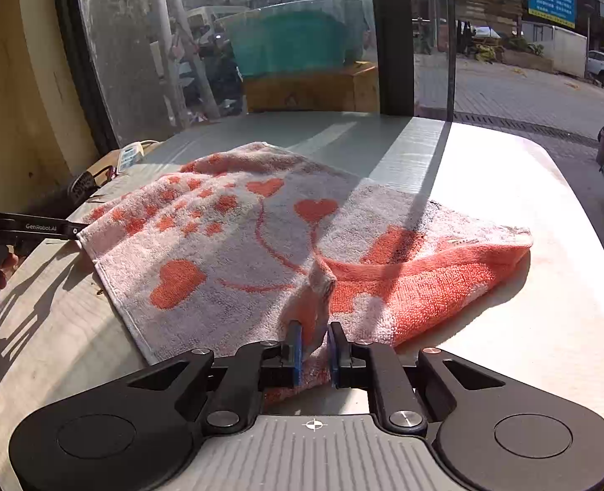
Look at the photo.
**Question:** So how much further back is the surface at (121, 64) than the surface at (54, 295), then? A rough figure will do.
**Answer:** It's 14 in deeper.

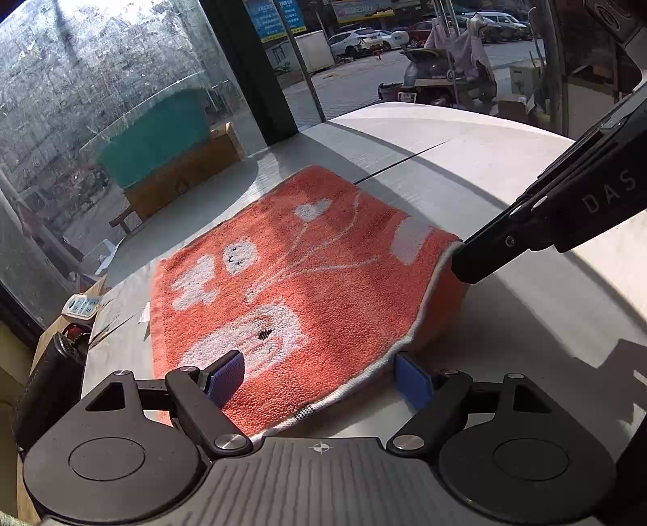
**Question:** So how much further back is the surface at (539, 113) than the surface at (413, 167), then? A rough figure will do.
**Answer:** It's 48 in deeper.

